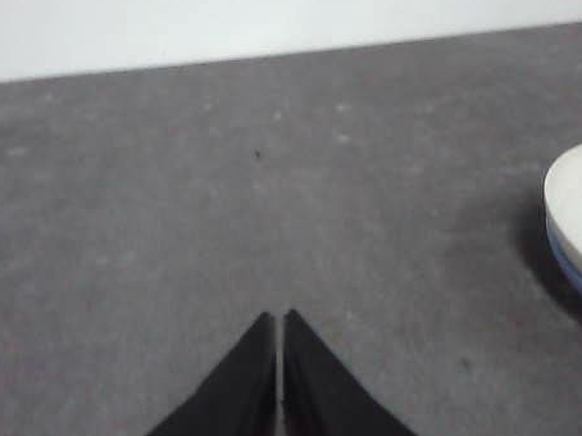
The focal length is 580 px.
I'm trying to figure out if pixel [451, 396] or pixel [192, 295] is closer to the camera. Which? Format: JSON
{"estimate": "pixel [451, 396]"}
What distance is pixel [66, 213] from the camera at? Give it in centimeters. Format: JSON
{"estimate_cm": 42.8}
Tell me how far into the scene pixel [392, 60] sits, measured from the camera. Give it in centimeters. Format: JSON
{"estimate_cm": 67.9}
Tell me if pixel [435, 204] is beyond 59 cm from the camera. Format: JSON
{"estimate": false}
